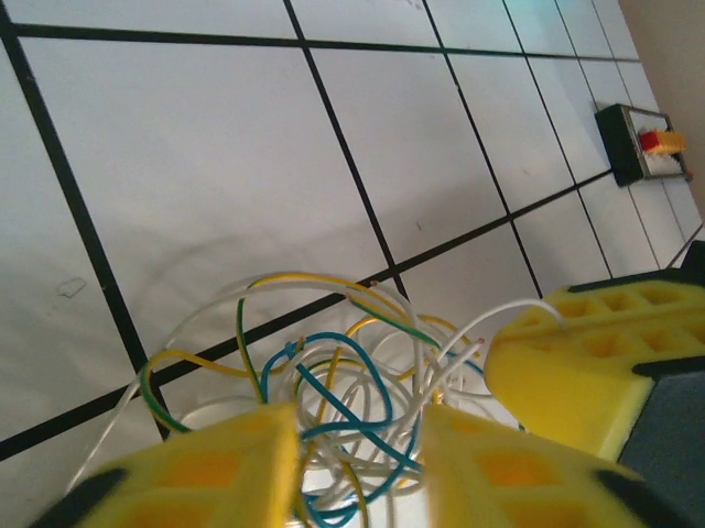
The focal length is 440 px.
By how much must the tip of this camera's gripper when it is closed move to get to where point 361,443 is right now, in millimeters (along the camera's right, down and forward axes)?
(2, 26, 54)

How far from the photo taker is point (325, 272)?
0.157m

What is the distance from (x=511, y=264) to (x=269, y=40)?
159mm

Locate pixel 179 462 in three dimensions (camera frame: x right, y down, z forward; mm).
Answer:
(-28, 32, 70)

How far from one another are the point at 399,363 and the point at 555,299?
62 mm

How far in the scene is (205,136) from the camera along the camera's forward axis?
141 millimetres

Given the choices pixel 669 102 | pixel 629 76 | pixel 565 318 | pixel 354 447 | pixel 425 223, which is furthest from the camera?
pixel 669 102

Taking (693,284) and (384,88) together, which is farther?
(384,88)

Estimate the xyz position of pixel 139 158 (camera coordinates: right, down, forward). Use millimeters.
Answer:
(-62, -31, 126)

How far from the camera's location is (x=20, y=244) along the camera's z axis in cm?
10.4

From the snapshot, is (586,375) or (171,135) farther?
(171,135)

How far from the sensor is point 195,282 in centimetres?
12.8

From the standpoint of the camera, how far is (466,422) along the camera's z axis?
3.16 inches

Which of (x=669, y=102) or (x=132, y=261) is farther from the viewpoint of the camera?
(x=669, y=102)

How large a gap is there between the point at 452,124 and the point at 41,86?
7.04 inches

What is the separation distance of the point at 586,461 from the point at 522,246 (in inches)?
7.54

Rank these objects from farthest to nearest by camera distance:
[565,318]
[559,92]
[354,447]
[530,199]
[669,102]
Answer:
[669,102] → [559,92] → [530,199] → [354,447] → [565,318]

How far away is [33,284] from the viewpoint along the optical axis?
104 mm

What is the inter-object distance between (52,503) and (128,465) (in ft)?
0.168

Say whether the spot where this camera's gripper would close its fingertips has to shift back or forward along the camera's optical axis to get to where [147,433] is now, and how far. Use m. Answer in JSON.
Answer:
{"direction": "forward", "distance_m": 0.018}

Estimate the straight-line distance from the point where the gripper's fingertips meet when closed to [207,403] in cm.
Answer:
5.1

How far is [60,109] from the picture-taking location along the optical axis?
116 millimetres

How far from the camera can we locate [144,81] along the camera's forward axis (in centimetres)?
13.2

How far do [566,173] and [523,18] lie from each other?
0.122 metres

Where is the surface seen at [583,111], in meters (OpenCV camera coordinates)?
(0.187, -0.124, 0.347)

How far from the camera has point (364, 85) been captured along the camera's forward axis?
0.193 metres

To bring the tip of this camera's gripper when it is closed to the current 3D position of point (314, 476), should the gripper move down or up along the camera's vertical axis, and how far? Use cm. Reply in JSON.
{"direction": "down", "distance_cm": 3.2}
